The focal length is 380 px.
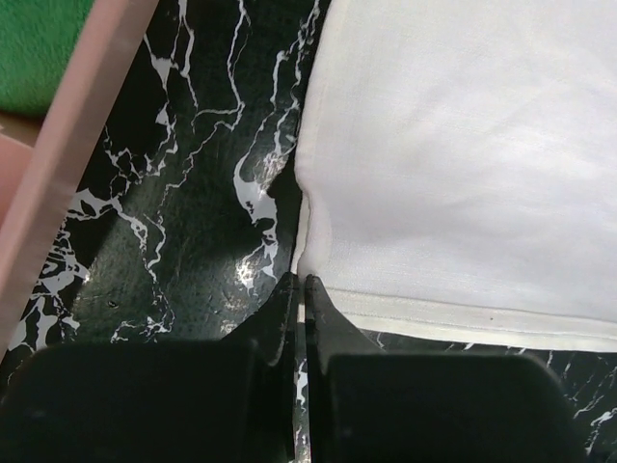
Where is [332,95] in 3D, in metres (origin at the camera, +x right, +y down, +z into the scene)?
(0.011, -0.070, 0.188)

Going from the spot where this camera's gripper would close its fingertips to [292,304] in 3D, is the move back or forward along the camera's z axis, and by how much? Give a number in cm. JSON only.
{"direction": "back", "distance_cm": 3.8}

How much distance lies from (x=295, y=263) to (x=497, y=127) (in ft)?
0.449

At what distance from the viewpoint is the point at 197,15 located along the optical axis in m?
0.156

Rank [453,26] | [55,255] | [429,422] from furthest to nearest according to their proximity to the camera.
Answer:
[453,26] > [55,255] > [429,422]

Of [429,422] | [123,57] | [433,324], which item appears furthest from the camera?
[433,324]

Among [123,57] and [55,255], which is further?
[55,255]

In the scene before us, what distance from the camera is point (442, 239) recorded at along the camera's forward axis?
0.734ft

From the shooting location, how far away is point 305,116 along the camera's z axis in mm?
181

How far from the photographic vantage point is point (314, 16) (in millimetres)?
169

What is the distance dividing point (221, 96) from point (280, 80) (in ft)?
0.092

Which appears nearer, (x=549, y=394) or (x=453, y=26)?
(x=549, y=394)

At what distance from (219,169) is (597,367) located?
329 mm

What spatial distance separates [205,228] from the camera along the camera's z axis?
18.2 cm

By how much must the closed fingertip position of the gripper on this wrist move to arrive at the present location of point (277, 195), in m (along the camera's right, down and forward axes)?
(-0.014, -0.039, 0.038)

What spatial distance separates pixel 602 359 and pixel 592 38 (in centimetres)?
24.0

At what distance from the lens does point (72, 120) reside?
83 mm

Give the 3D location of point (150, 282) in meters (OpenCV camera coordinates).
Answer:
(-0.077, 0.023, 0.182)

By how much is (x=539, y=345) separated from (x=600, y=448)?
15.2cm

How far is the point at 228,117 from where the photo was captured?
171mm

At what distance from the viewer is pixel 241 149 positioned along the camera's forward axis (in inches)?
6.94

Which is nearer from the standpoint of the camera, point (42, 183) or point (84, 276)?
point (42, 183)

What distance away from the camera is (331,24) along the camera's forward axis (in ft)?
0.561

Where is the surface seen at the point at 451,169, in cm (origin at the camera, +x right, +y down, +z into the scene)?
(7.9, -3.7, 20.9)

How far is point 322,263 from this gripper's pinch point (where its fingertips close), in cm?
5.8

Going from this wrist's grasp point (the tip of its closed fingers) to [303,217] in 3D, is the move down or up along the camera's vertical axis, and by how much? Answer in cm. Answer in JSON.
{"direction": "up", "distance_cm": 2.8}
